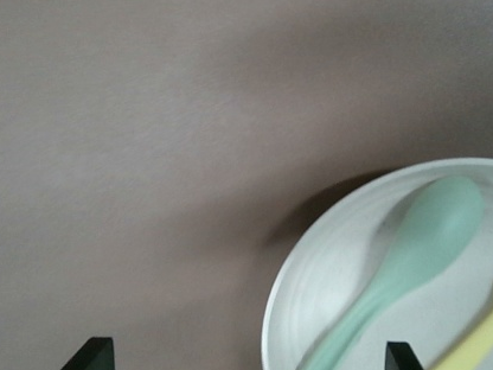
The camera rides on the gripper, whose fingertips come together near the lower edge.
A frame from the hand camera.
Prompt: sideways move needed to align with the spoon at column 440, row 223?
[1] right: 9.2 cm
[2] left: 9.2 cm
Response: [1] right: 9.2 cm

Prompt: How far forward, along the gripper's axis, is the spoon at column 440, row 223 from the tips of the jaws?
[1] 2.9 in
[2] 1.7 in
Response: [1] 2.9 in

